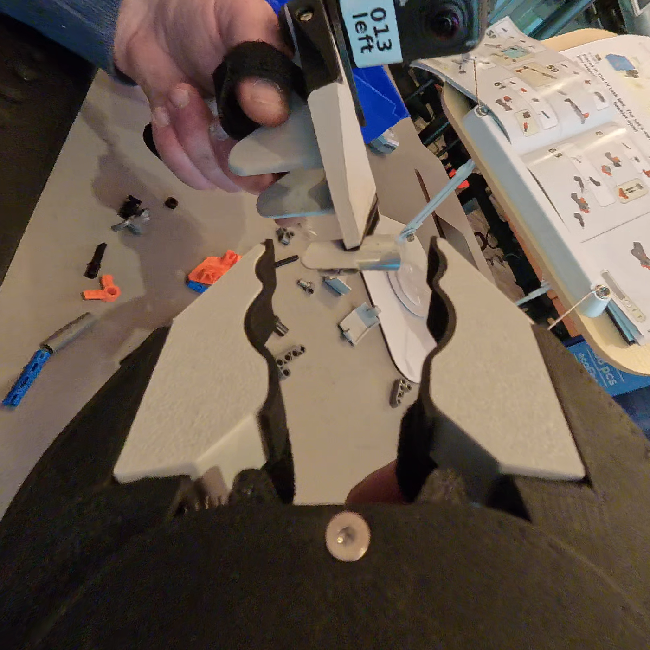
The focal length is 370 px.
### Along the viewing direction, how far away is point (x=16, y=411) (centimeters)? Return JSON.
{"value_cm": 17.0}

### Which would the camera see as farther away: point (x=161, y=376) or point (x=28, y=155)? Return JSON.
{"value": "point (x=28, y=155)"}

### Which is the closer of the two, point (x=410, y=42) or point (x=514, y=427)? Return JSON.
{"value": "point (x=514, y=427)"}

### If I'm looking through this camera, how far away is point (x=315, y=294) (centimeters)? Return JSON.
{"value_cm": 32.8}

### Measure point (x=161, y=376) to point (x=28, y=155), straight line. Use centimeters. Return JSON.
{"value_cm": 19.2}

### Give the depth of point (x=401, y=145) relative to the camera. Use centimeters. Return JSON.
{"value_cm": 70.7}

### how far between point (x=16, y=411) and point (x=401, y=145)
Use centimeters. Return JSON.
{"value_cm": 72.7}

